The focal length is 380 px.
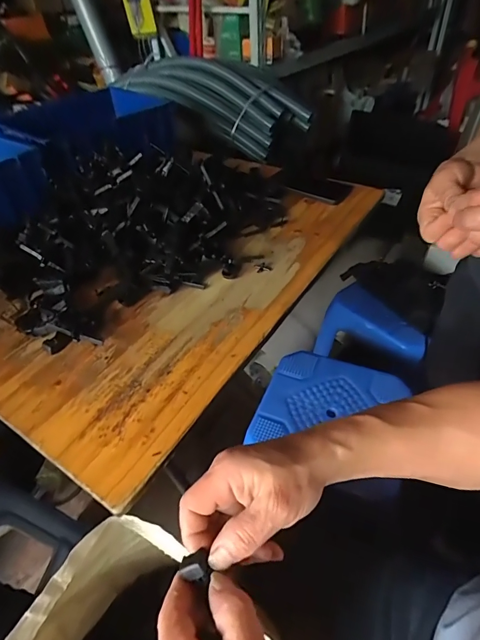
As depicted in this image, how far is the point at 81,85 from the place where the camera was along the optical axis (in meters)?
1.85

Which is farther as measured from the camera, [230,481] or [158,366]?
[158,366]

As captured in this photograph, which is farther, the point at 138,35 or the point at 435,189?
the point at 138,35

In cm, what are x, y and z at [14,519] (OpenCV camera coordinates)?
(-44.3, 39.1, 74.3)

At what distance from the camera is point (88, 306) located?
55.0cm

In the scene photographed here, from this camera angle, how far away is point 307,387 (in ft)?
2.51

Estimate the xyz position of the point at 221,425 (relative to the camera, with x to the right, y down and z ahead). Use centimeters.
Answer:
(-5.5, 31.8, 114.1)

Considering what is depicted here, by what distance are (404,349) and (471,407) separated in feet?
1.98

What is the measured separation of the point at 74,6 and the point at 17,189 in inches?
55.57

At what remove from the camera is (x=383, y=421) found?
1.030 ft

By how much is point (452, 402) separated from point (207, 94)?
99.7 cm

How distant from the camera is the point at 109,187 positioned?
656mm

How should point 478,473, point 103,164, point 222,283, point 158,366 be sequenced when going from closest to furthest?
point 478,473, point 158,366, point 222,283, point 103,164

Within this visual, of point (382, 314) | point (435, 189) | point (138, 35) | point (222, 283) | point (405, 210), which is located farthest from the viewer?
point (405, 210)

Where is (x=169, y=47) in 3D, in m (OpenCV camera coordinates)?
(-0.236, -0.912, 1.268)

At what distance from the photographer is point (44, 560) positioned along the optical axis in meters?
0.97

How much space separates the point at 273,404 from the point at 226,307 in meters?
0.28

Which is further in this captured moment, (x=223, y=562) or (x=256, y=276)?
(x=256, y=276)

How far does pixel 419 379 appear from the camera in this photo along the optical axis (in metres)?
0.91

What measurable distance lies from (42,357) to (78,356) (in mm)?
48

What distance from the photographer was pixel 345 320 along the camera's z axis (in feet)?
3.28

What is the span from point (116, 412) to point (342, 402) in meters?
0.47

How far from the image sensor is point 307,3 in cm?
118.3
